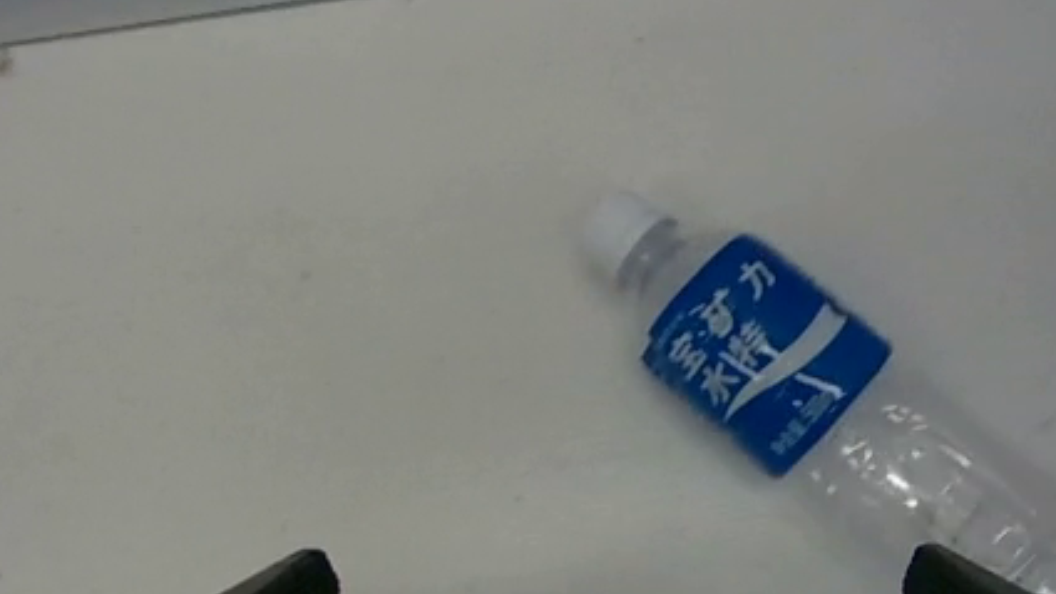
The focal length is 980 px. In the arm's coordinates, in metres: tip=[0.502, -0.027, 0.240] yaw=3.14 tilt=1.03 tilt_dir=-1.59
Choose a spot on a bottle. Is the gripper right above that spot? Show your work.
Bottle: at (749, 341)
Spot straight below the gripper: (615, 566)
Error right in the picture ≈ 0.045 m
Error up in the picture ≈ 0.075 m
Picture right, in the arm's axes = (cos(yaw), sin(yaw)) = (cos(3.14), sin(3.14)) = (-1.000, 0.002)
Picture up, in the arm's axes = (-sin(yaw), cos(yaw)) = (-0.002, -1.000)
Move = error right * picture right + error up * picture up = 0.045 * (-1.000, 0.002) + 0.075 * (-0.002, -1.000) = (-0.045, -0.075) m
Goal = tip + move = (0.502, -0.027) + (-0.045, -0.075) = (0.457, -0.102) m
Length of the move = sqrt((-0.045)^2 + (-0.075)^2) = 0.087 m
Lined up (within 0.02 m)? 0.087 >= 0.02, so no
